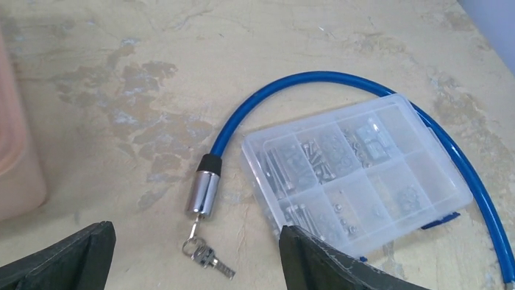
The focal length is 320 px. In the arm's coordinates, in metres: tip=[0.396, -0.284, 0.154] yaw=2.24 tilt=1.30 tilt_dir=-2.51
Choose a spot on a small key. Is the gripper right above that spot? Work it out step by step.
Small key: pixel (202, 257)
Going straight down, the gripper lands at: (175, 277)
Error right in the image: about 0.023 m
Error up in the image: about 0.018 m
Image right, in the arm's axes = (cos(yaw), sin(yaw)) = (cos(2.24), sin(2.24)) = (-0.620, 0.784)
Image up, in the arm's axes = (-sin(yaw), cos(yaw)) = (-0.784, -0.620)
Move = error right * image right + error up * image up = 0.023 * (-0.620, 0.784) + 0.018 * (-0.784, -0.620) = (-0.028, 0.007) m
Goal = tip + move = (0.396, -0.284) + (-0.028, 0.007) = (0.368, -0.277) m
Distance to move = sqrt((-0.028)^2 + 0.007^2) = 0.029 m
Lined up (within 0.02 m)? 0.029 >= 0.02, so no
